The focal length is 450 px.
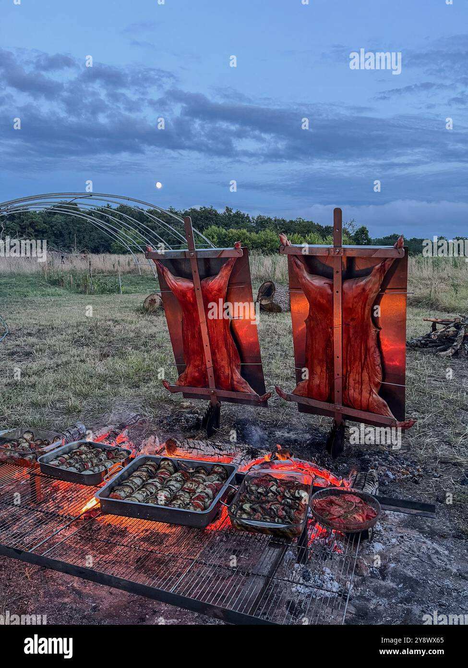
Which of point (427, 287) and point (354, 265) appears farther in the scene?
point (427, 287)

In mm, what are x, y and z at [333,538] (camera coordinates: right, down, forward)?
(789, 1626, 3611)

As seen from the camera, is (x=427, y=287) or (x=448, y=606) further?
(x=427, y=287)

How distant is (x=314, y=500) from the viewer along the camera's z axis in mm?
3838

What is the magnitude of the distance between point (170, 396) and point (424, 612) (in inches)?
209

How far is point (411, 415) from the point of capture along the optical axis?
22.4 ft

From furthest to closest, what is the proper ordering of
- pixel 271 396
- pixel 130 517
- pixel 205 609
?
1. pixel 271 396
2. pixel 130 517
3. pixel 205 609

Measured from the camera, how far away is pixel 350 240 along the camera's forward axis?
26.9 metres

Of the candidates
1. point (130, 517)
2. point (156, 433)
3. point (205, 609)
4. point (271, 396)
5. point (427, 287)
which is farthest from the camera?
point (427, 287)

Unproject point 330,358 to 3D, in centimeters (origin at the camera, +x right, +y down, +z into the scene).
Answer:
(105, 27, 491)

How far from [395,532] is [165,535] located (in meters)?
2.03

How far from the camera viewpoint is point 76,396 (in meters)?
7.75

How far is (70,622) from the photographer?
3.20 meters

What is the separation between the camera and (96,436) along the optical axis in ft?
18.1

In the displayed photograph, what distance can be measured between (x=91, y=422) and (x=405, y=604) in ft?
15.9

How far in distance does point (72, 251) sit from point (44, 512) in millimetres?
27693

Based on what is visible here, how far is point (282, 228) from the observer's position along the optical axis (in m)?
35.4

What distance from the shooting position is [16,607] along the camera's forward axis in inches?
132

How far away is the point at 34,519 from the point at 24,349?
786 cm

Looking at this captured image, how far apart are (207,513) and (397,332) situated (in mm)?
2467

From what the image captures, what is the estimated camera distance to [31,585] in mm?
3586

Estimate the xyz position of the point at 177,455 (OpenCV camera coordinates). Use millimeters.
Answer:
(-615, 1332, 4977)
